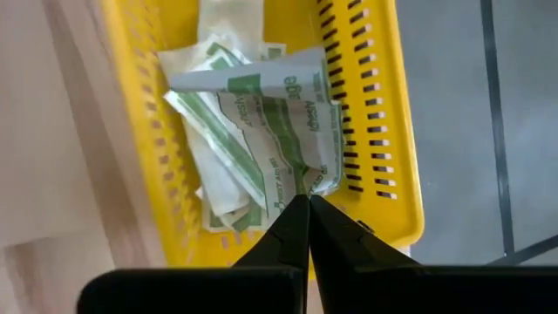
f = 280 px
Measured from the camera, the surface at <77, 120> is 0.14 m away.
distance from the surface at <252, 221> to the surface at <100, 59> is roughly 0.11 m
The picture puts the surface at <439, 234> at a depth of 1.30 m.
